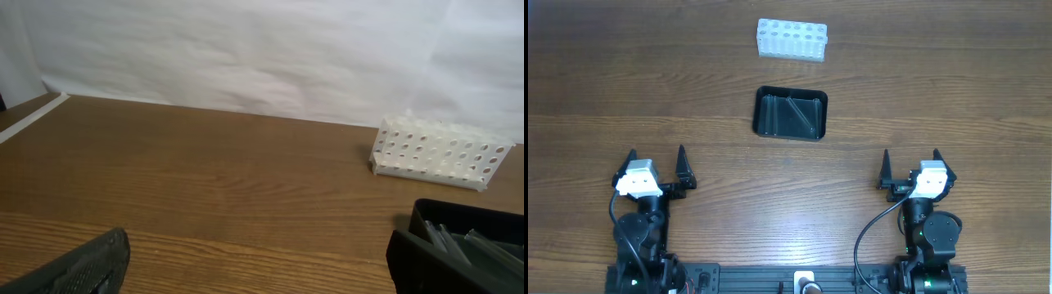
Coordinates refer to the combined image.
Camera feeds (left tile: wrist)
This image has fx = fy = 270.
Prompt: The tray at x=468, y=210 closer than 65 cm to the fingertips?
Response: yes

